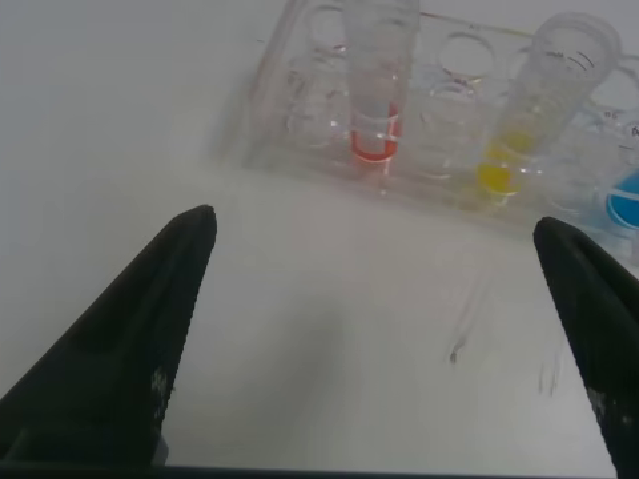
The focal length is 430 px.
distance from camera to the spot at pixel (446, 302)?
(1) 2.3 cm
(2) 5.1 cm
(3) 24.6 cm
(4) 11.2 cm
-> 3
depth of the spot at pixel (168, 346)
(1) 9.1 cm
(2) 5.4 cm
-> 1
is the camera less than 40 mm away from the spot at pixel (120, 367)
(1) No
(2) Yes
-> 1
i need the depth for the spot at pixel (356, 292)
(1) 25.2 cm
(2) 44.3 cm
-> 1
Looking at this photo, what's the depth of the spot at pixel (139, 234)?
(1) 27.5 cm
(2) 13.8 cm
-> 1
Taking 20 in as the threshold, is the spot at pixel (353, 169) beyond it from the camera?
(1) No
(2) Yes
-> 1
